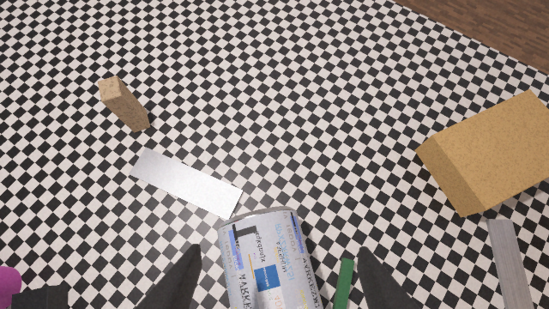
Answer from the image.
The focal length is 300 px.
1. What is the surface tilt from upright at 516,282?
90 deg
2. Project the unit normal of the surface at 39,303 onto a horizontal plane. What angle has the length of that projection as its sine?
0 deg
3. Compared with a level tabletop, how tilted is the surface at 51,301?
89 deg
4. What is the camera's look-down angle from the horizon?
69 deg
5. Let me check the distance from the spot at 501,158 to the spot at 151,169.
35.5 cm
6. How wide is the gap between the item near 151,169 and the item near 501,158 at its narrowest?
19.6 cm
